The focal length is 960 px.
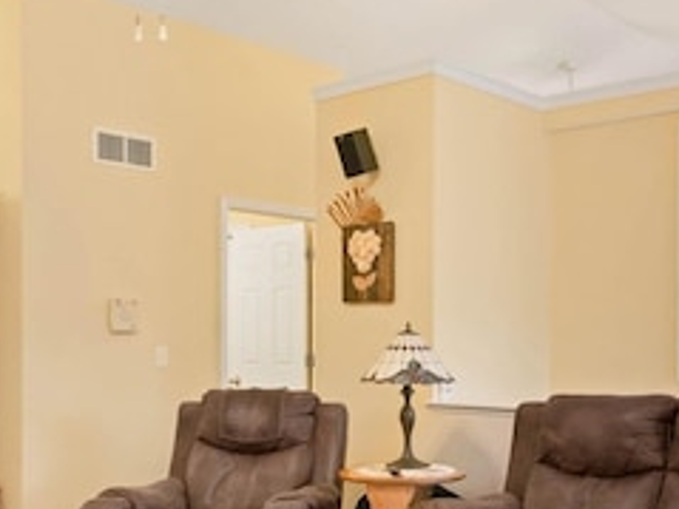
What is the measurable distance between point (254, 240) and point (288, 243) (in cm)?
36

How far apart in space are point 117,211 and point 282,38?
1561 millimetres

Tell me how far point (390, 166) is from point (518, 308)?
111cm

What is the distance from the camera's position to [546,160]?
5.64 m

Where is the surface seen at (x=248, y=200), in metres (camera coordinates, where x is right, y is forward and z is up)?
(-0.55, 6.15, 0.32)

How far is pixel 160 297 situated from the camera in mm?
5732

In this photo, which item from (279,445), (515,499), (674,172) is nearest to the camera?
(515,499)

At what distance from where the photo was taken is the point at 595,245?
543 centimetres

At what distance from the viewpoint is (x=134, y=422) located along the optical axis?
5588 mm

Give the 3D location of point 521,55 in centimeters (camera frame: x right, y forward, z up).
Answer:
(127, 667, 135)

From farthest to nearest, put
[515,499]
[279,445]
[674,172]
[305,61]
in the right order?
1. [305,61]
2. [674,172]
3. [279,445]
4. [515,499]

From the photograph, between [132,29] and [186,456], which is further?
[132,29]

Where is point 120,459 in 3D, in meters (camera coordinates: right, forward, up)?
(-1.23, 5.52, -1.18)

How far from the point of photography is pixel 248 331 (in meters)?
6.73

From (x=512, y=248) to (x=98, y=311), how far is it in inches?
91.9

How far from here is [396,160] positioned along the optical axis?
5.02 meters

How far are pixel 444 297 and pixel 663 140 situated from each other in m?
1.52

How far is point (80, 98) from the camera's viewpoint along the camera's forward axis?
548 centimetres

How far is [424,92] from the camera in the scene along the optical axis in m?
4.94

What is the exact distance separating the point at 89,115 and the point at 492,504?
10.7 feet

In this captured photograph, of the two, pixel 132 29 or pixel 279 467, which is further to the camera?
pixel 132 29

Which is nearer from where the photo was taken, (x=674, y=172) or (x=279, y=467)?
(x=279, y=467)

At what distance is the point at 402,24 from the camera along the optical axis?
243 inches
